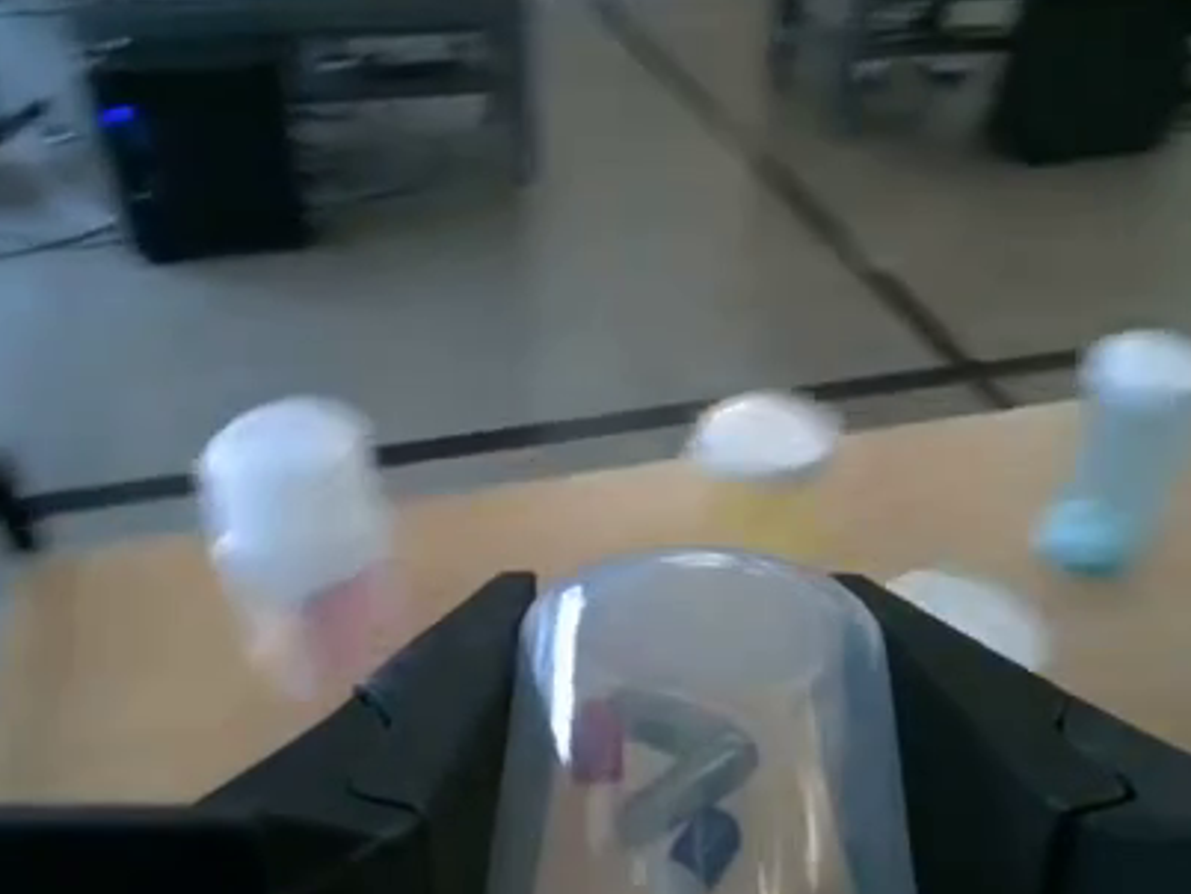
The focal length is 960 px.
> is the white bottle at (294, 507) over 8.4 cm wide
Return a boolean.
False
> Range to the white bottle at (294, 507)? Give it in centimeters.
18.7 cm.
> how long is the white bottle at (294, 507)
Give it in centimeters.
6.2 cm.
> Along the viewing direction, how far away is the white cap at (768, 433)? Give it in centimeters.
20.0 cm.
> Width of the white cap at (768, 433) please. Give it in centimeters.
3.1 cm.
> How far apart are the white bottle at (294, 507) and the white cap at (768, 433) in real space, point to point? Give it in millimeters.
97 mm.
